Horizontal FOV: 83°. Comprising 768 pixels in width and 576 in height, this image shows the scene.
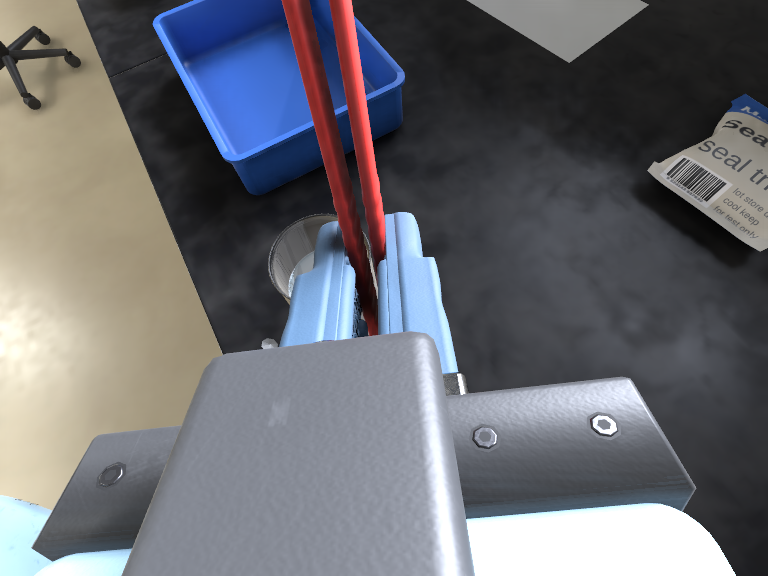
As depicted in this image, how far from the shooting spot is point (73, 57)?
1847mm

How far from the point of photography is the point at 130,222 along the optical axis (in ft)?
4.946

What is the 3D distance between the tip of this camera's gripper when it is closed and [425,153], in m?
0.319

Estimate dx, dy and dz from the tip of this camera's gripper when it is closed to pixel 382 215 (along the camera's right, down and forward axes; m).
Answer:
(0.004, -0.009, -0.021)

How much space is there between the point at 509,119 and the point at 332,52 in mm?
228

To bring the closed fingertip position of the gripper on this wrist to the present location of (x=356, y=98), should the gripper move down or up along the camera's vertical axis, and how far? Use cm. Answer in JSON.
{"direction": "up", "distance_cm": 3.2}

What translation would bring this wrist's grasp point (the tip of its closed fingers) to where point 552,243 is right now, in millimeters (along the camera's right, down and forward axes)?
(156, -26, 235)

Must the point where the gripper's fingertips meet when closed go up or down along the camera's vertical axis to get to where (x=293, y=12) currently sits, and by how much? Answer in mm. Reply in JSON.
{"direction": "up", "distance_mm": 46}

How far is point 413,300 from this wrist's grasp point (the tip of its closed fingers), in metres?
0.052

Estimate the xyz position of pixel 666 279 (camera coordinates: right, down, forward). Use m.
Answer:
(0.240, -0.007, 0.369)

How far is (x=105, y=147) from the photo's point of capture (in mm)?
1669

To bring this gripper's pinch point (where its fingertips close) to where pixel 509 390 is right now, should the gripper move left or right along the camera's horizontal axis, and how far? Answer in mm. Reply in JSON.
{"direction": "right", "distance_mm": 25}

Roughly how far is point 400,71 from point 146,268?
1.290 meters

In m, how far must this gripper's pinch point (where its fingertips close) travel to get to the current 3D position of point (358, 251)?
0.023

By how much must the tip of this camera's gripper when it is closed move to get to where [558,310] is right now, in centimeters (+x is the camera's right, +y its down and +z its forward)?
(15.1, 3.3, 20.8)

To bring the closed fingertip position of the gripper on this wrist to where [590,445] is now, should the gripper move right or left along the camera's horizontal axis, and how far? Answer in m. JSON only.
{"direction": "right", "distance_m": 0.034}

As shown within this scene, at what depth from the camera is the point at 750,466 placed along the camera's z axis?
0.306m

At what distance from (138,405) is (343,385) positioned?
4.610ft

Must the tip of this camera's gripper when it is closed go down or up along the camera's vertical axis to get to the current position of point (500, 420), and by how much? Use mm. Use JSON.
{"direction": "down", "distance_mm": 35}

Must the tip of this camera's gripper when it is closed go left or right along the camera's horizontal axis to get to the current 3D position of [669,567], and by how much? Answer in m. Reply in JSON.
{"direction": "right", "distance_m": 0.037}
